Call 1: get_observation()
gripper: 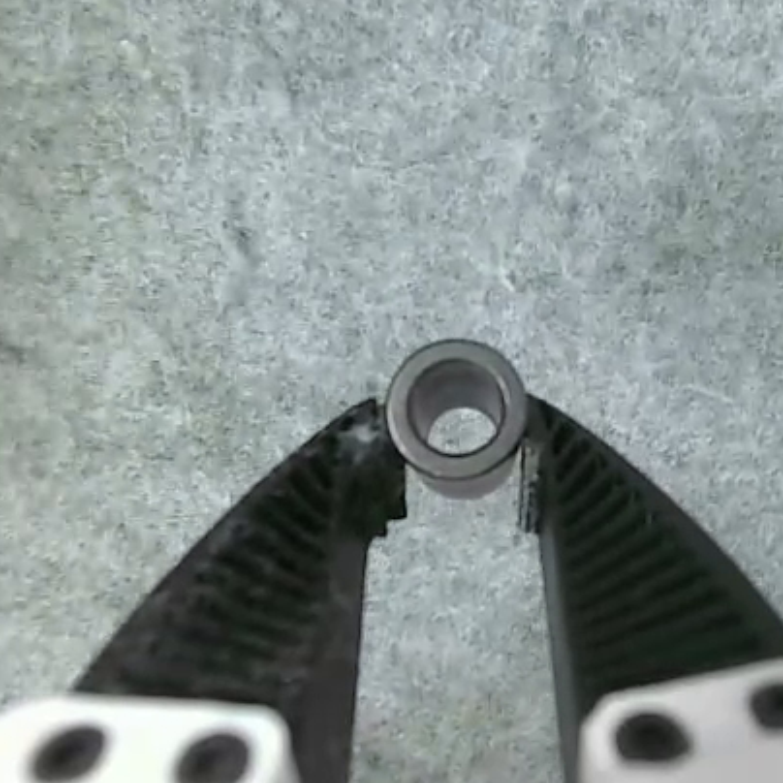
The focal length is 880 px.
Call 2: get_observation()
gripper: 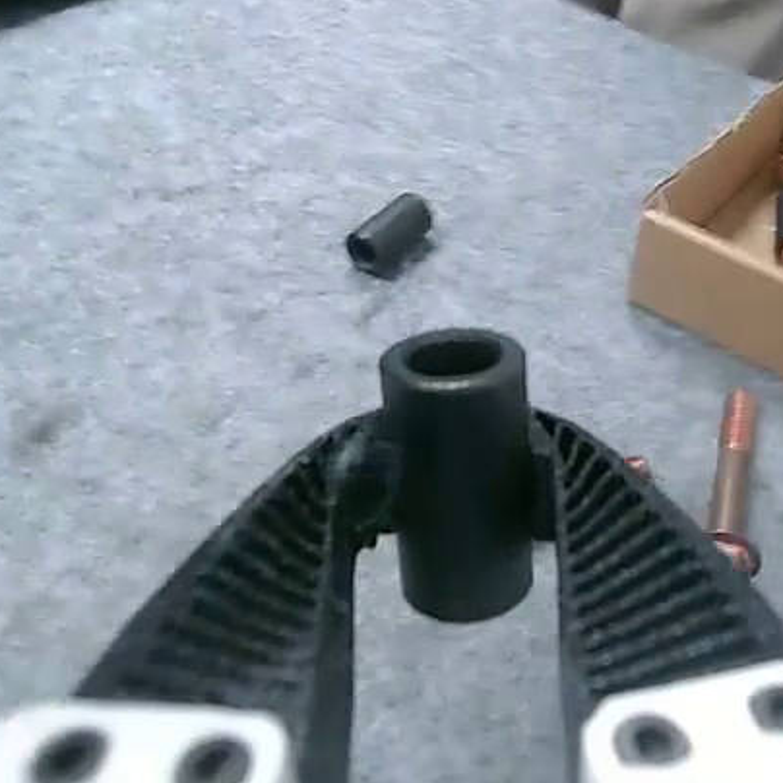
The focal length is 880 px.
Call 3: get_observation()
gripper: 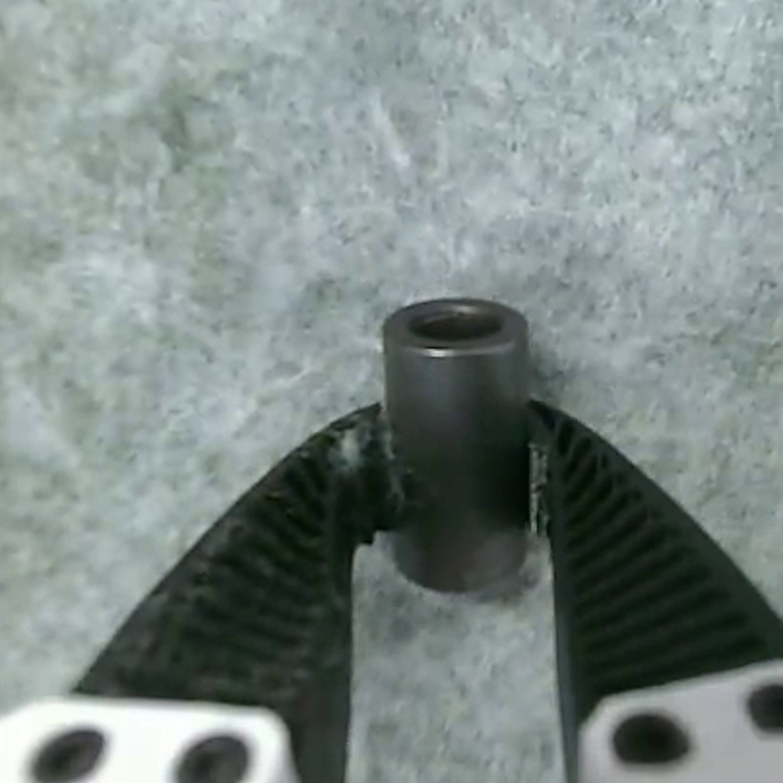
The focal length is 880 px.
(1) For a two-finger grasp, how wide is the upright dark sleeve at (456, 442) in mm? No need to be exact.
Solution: around 17 mm
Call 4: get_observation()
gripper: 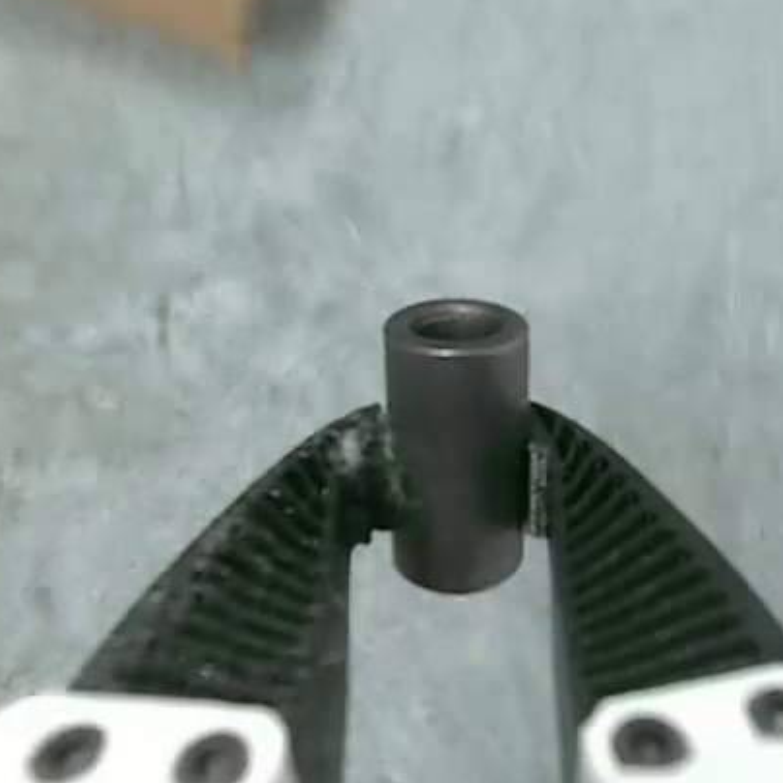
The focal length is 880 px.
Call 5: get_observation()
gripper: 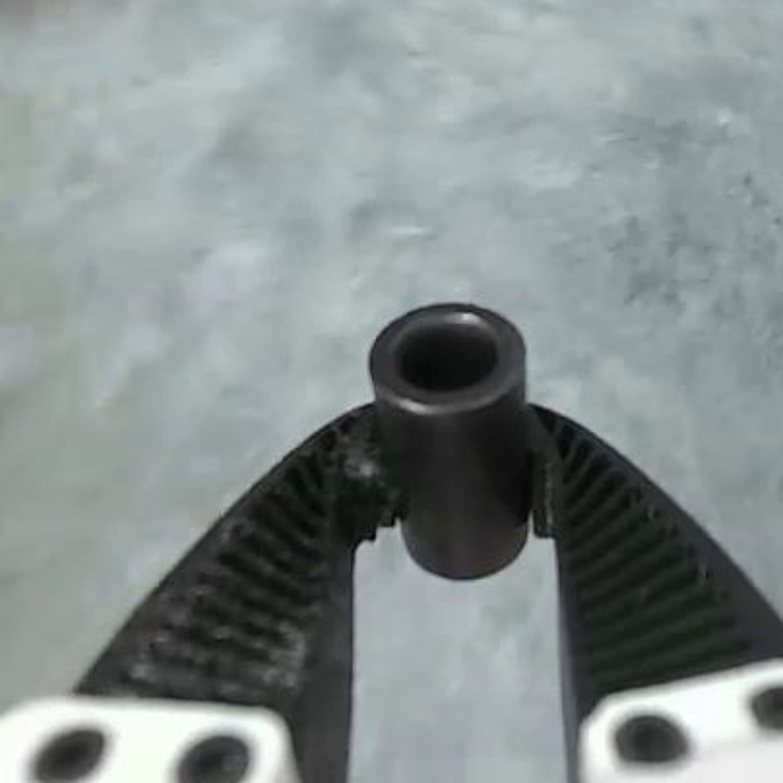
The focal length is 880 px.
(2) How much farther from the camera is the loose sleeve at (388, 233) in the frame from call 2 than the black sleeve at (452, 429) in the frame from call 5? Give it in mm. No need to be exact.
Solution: 210 mm
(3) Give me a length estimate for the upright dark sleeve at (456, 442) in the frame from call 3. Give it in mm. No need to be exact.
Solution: around 39 mm
